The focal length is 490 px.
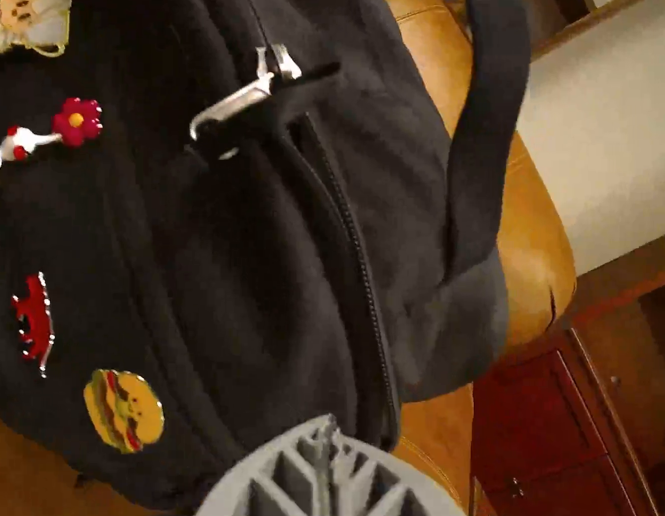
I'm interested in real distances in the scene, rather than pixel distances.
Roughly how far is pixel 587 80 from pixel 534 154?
0.295m

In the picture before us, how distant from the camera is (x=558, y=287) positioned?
0.830 meters

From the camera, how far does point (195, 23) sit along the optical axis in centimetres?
14.8

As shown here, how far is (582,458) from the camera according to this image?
1.477 metres

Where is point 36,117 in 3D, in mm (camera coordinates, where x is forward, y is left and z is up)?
(167, 105, 51)

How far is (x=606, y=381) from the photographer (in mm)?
1791

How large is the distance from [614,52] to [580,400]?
113.8cm

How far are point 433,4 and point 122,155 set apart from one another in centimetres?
77.9

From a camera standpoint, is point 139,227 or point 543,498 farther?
point 543,498

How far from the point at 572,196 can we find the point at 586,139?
0.199 metres

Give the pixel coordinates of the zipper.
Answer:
[351, 245]

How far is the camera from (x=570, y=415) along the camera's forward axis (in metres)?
1.457

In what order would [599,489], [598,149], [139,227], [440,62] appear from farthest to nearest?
1. [598,149]
2. [599,489]
3. [440,62]
4. [139,227]

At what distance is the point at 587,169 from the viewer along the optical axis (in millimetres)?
1658

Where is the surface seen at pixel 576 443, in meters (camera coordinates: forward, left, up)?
(1.470, -0.784, -0.583)

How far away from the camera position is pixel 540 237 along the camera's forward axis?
2.636 feet

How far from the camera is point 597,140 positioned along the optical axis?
1629mm

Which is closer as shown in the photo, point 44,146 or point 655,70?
point 44,146
